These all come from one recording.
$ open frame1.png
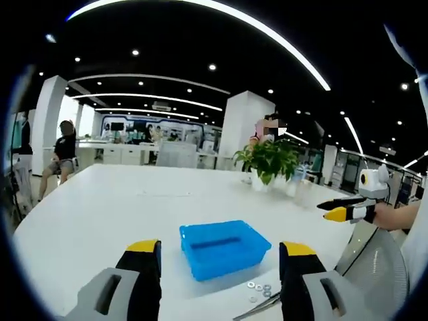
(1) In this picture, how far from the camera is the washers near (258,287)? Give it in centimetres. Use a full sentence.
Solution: Looking through the camera, the washers near (258,287) are about 19.5 cm away.
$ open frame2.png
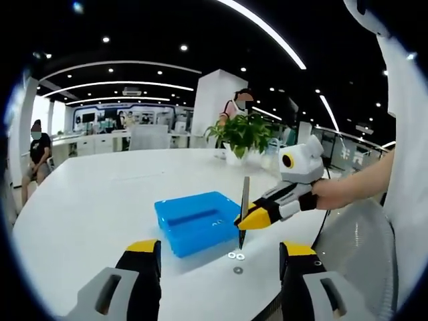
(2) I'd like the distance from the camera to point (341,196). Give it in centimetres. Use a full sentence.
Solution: The estimated depth of point (341,196) from the camera is 18.7 cm.
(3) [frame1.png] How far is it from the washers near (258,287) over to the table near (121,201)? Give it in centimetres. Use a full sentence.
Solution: The washers near (258,287) and the table near (121,201) sit about 48.9 cm from each other.
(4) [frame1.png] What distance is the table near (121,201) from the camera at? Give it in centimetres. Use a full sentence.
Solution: Measured from the camera, the table near (121,201) is 40.3 cm away.
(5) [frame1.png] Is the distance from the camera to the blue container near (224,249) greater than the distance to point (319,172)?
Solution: no
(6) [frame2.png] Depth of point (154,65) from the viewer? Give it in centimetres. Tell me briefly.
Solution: Point (154,65) sits 254.8 cm from the camera.
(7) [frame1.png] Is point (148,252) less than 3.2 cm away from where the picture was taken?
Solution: no
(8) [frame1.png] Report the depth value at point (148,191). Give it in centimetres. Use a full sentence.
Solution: The distance from the camera to point (148,191) comes out to 55.3 cm.
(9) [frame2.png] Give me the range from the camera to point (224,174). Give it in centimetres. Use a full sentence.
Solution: Relative to the camera, point (224,174) sits at a depth of 67.5 cm.
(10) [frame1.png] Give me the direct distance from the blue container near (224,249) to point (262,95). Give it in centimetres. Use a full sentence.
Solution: A string stretched from the blue container near (224,249) to point (262,95) would measure 385.9 cm.
